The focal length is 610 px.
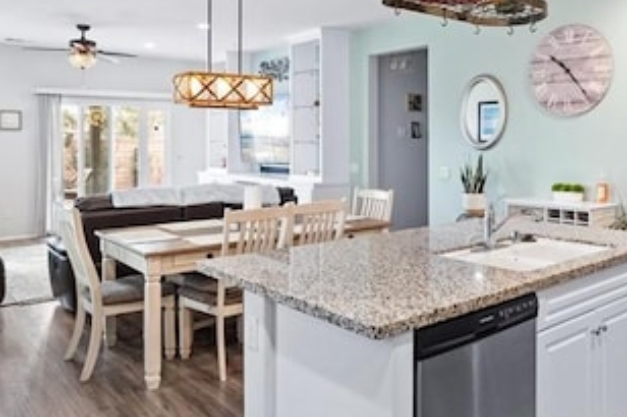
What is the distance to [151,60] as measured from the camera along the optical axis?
977 centimetres

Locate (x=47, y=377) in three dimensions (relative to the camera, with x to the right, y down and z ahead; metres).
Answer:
(-1.49, 0.94, 3.85)

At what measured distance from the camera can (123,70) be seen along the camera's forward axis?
9536mm

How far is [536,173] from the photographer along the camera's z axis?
4924 millimetres

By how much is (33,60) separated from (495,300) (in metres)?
8.53

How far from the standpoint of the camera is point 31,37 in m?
7.86

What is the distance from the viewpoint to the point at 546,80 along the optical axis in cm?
476

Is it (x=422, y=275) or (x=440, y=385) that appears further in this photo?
(x=422, y=275)

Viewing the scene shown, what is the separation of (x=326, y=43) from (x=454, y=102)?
6.12ft

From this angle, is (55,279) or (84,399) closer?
(84,399)

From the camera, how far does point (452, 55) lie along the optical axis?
5.56m

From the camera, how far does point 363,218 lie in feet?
15.8

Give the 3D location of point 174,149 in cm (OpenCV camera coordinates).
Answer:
(-217, -99, 1004)

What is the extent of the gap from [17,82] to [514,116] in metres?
6.86

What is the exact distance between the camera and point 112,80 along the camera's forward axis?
9.47 metres

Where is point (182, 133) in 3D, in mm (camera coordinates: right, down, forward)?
(-2055, -1252, 10077)

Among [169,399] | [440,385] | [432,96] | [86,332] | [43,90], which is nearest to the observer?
[440,385]

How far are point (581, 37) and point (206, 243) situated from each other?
125 inches

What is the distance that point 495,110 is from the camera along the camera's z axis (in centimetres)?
526

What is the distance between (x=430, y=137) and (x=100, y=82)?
18.4 feet

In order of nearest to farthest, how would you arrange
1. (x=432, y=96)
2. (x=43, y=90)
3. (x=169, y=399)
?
(x=169, y=399)
(x=432, y=96)
(x=43, y=90)

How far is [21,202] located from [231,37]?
12.5 feet

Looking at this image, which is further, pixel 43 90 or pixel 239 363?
pixel 43 90
